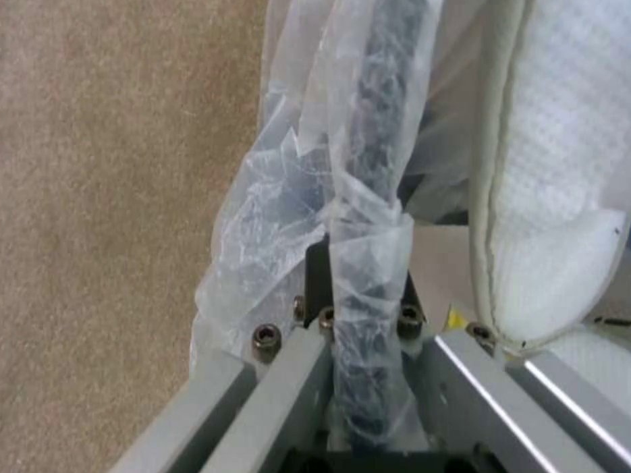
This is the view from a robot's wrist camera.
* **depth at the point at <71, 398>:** 31 cm
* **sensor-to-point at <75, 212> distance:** 35 cm
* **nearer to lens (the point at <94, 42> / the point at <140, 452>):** the point at <140, 452>
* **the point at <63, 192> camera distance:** 35 cm
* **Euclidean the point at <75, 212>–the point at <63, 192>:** 2 cm
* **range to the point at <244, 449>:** 6 cm
